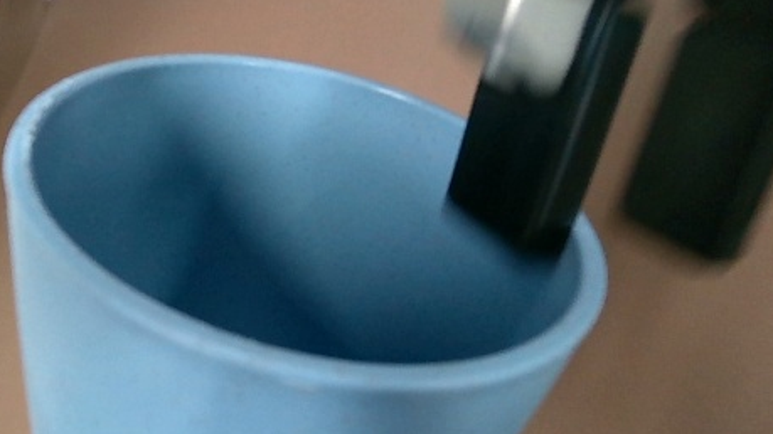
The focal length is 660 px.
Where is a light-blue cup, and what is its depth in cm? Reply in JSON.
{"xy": [287, 360], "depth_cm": 6.4}
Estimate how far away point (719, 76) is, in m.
0.155
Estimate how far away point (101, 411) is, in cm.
7.7
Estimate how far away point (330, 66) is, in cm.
40.4
